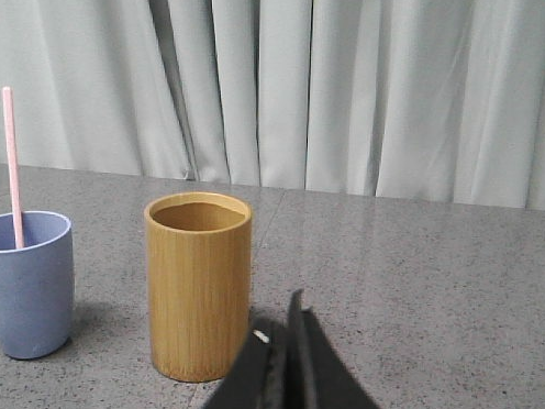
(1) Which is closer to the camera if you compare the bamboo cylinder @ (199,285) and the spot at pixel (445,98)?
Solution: The bamboo cylinder @ (199,285).
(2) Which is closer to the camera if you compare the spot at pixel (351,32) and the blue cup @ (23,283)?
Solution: The blue cup @ (23,283).
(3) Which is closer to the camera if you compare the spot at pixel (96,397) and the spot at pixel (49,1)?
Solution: The spot at pixel (96,397).
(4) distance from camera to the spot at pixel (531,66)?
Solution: 0.719 m.
